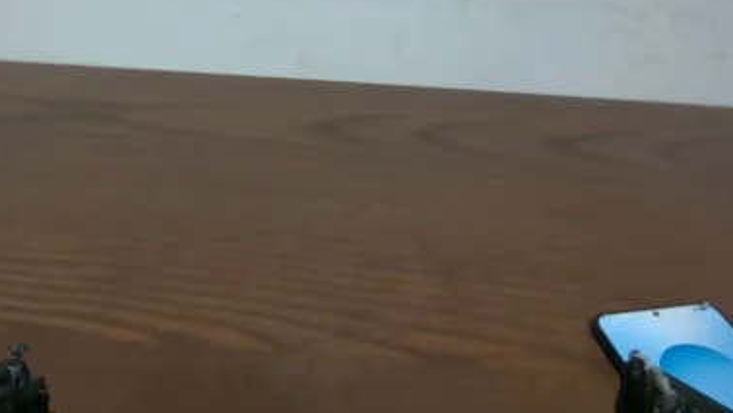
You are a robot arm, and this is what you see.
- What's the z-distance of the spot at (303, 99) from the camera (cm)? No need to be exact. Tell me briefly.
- It's roughly 57 centimetres from the lens.
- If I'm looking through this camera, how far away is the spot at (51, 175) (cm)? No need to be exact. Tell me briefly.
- Looks like 44 centimetres.
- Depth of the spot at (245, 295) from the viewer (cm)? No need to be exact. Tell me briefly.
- The spot at (245, 295) sits about 35 centimetres away.
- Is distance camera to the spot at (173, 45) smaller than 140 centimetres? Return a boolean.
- true
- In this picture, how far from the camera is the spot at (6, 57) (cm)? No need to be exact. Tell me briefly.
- I'd say 60 centimetres.
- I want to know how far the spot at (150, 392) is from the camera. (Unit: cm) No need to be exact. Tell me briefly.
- Maybe 29 centimetres.
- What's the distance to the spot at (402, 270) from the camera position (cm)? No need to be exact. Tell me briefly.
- The spot at (402, 270) sits about 38 centimetres away.
